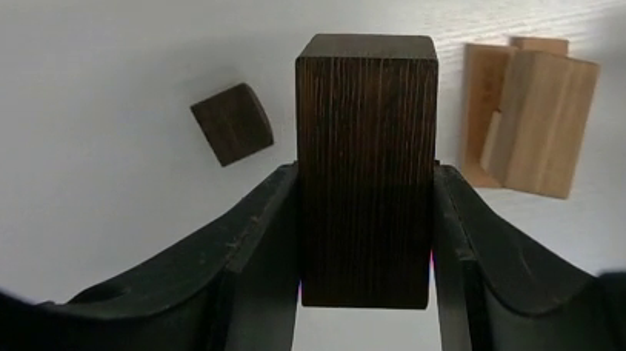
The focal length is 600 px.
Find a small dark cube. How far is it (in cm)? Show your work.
Pixel: (233, 123)
Endpoints: (219, 93), (249, 155)
Span in pixels = √((249 − 219)² + (155 − 93)²) = 69 px
Physical span ≈ 3.4 cm
Depth = focal length × physical span ÷ span in pixels = 600 × 3.4 ÷ 69 = 29.6 cm
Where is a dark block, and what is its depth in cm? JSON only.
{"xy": [366, 145], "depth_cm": 13.1}
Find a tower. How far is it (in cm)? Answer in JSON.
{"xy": [529, 117], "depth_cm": 25.5}
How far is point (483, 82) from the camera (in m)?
0.311
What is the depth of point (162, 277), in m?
0.079
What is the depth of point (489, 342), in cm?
6.2
